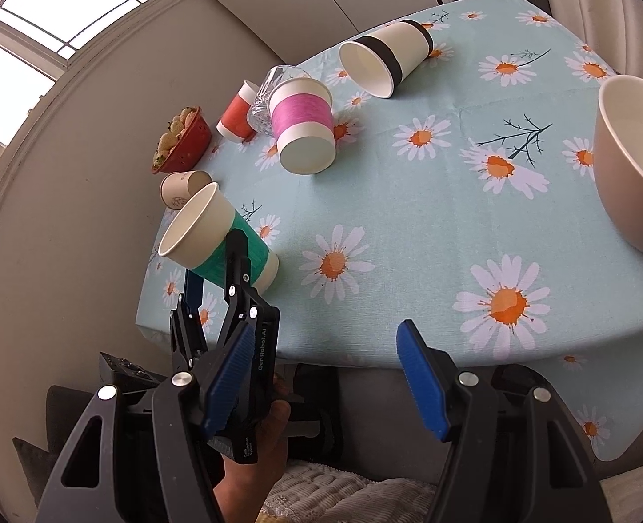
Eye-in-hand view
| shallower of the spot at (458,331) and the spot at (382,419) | spot at (458,331) |
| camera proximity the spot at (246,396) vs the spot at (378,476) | spot at (246,396) |
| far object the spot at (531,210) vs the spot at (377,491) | spot at (377,491) |
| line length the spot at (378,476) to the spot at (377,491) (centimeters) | 23 |
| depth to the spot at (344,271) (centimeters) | 21 |
